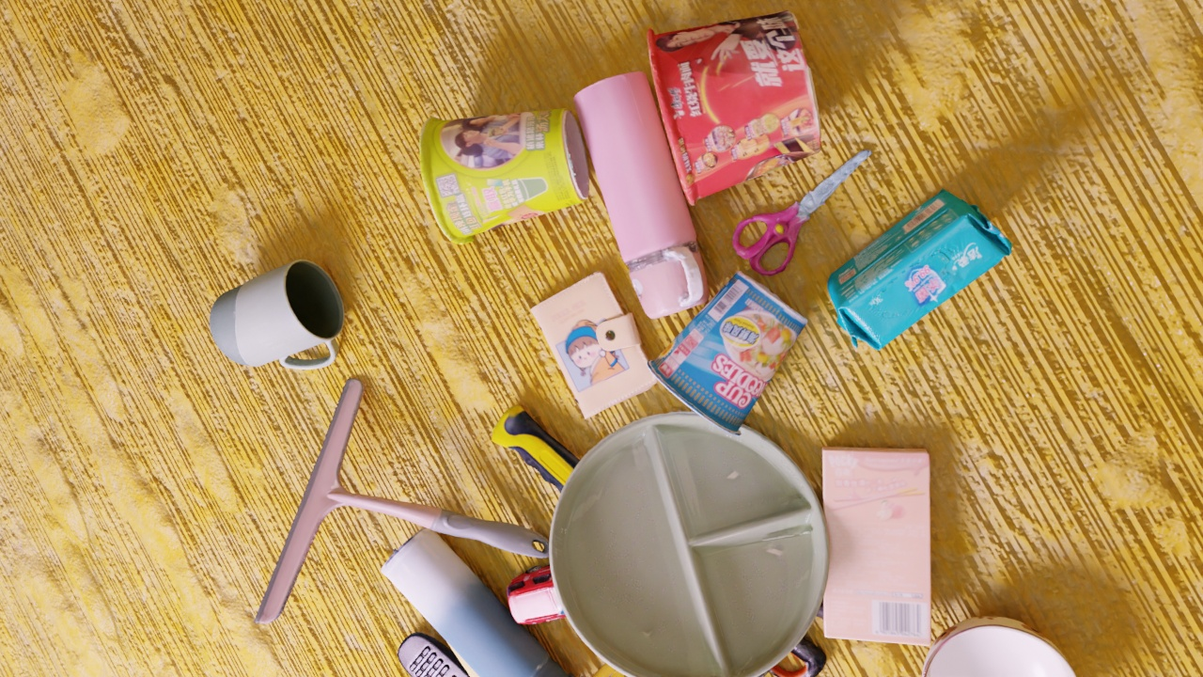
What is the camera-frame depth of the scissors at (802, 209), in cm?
71.0
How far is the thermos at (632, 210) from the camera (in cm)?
71.6
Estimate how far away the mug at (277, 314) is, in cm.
86.1
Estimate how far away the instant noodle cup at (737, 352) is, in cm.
70.9
